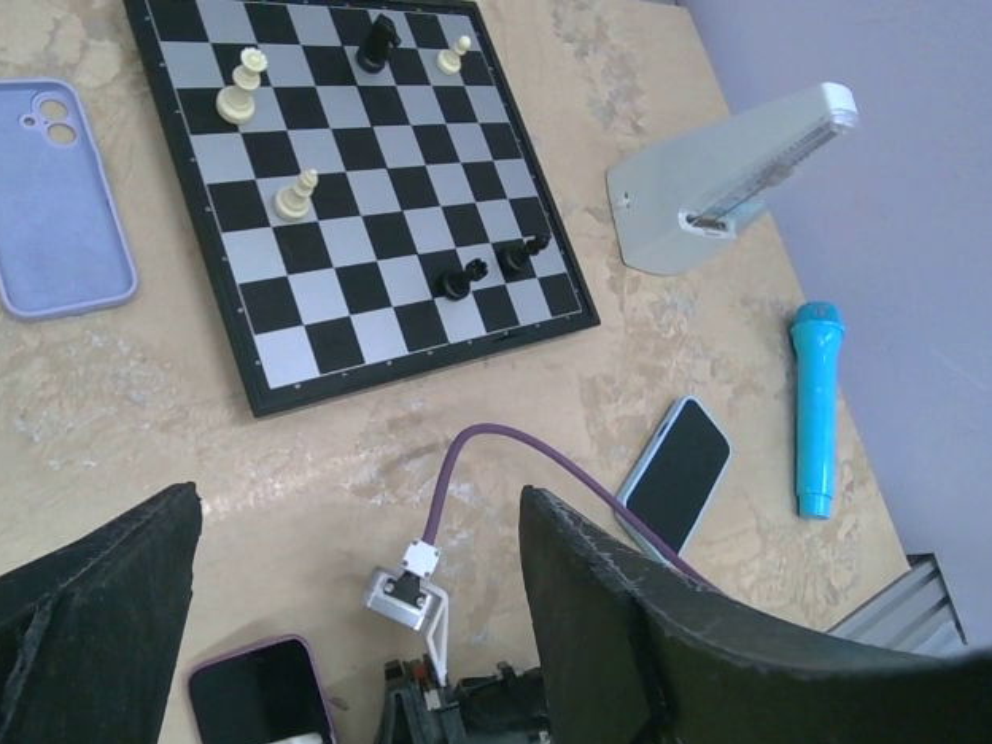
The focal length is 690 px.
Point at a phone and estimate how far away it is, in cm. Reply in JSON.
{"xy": [259, 711], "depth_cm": 39.0}
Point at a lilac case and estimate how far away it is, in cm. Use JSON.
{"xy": [64, 269], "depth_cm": 40.7}
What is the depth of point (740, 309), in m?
0.715
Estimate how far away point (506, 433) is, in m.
0.512
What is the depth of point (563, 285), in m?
0.574
